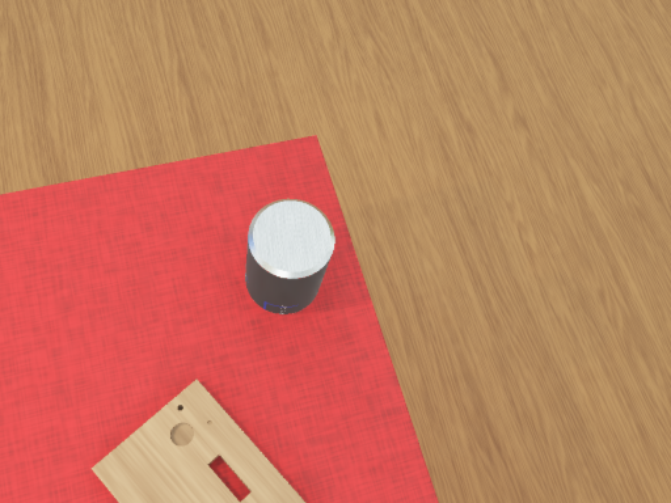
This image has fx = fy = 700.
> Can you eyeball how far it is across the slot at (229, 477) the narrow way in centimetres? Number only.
1.3
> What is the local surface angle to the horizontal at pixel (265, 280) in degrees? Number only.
90
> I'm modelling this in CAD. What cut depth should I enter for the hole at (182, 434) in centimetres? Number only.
0.6
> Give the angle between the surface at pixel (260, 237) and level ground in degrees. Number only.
2
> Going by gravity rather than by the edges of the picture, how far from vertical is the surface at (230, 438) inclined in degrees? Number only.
90
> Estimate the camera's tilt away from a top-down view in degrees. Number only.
24
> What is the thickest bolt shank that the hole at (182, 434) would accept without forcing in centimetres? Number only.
2.0
